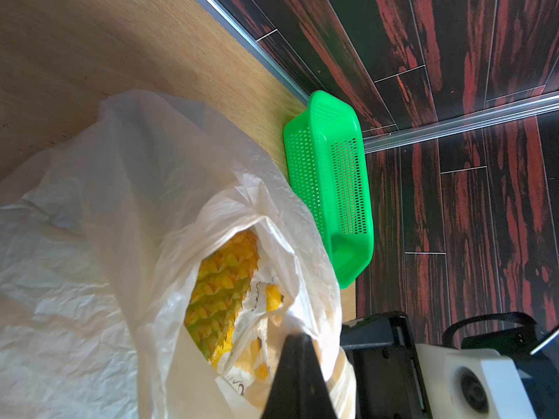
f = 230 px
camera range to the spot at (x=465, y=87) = 53.1 cm
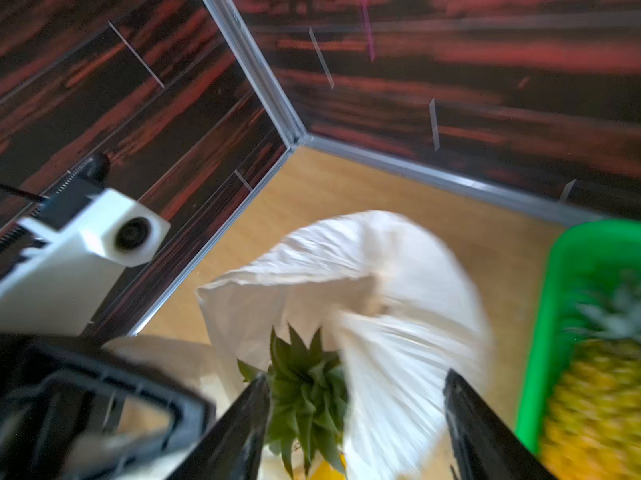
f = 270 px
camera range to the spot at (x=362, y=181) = 61.3 cm
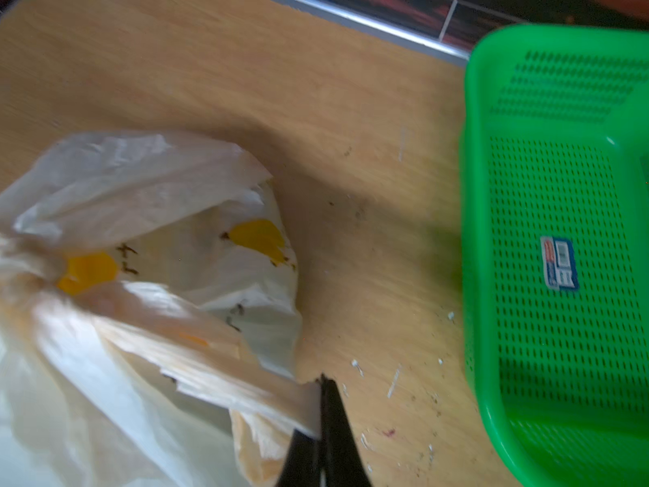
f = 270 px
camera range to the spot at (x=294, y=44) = 39.7 cm
